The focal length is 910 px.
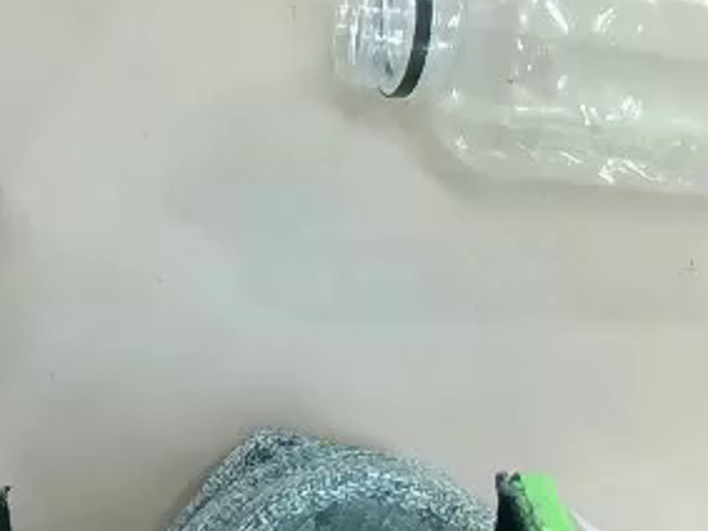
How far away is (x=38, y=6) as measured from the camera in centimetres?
26.1

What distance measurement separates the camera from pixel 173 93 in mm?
270

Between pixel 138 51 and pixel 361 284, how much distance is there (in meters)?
0.100

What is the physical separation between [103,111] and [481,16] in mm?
116

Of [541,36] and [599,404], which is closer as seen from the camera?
[541,36]

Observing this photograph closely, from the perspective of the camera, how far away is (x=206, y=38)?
0.275m

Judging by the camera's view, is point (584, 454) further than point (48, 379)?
Yes

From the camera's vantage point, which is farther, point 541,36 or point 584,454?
point 584,454

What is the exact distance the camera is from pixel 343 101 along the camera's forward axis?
0.285 m

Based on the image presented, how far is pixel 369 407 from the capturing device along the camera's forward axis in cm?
27.5

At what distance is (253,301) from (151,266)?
32 mm

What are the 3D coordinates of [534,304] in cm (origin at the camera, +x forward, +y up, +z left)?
(29.5, -1.3, -6.0)

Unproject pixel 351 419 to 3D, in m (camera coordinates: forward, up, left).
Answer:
(0.273, -0.047, 0.000)

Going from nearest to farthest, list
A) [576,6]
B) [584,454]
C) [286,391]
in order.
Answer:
[576,6] < [286,391] < [584,454]

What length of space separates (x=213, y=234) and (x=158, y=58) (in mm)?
58

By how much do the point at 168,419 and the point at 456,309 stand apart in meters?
0.097

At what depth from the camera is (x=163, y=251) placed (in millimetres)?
263

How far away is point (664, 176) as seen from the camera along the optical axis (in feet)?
0.980

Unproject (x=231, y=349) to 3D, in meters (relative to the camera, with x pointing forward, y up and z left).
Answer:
(0.265, -0.025, 0.036)

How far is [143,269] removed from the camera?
0.856 feet

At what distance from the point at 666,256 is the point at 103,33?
0.679 feet

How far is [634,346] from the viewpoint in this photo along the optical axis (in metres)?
0.303

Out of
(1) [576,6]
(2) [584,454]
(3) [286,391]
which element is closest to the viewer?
(1) [576,6]
